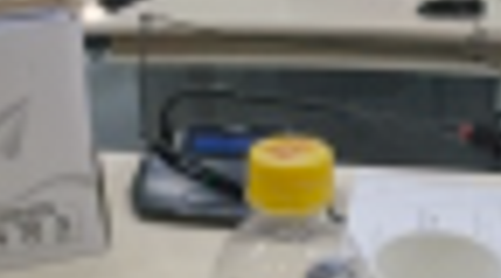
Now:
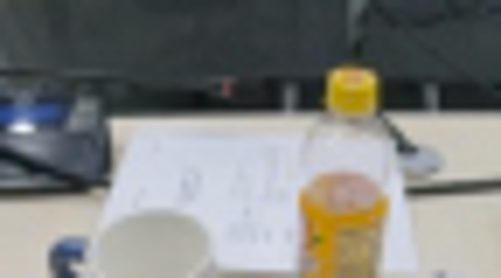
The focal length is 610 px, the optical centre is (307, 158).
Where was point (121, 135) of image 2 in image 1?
[342, 177]
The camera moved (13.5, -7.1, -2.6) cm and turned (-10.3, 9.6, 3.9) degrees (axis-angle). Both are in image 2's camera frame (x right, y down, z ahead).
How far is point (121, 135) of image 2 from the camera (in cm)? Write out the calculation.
Match in image 1: (342, 177)
Lens distortion: too large to triangulate
Estimated depth ≈ 69.3 cm
